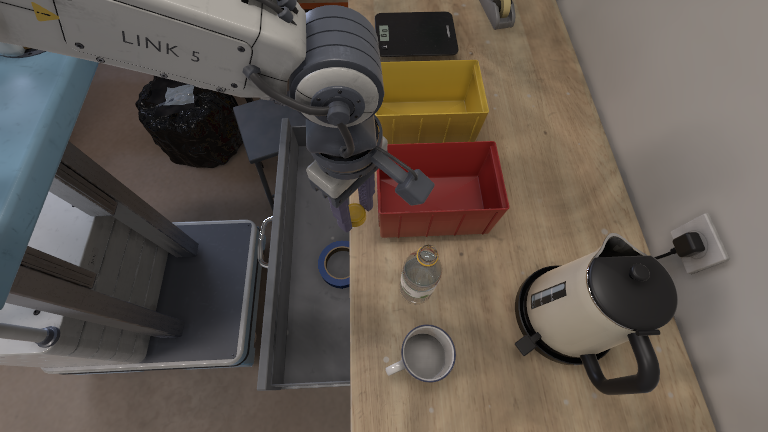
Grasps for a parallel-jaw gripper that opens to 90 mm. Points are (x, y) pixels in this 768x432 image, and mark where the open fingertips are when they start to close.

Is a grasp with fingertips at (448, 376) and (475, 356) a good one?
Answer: No

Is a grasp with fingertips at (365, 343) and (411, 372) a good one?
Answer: No

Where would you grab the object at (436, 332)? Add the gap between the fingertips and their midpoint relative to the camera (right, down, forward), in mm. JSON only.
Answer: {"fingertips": [[404, 376], [419, 323]], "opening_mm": 90, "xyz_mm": [48, 226, 623]}

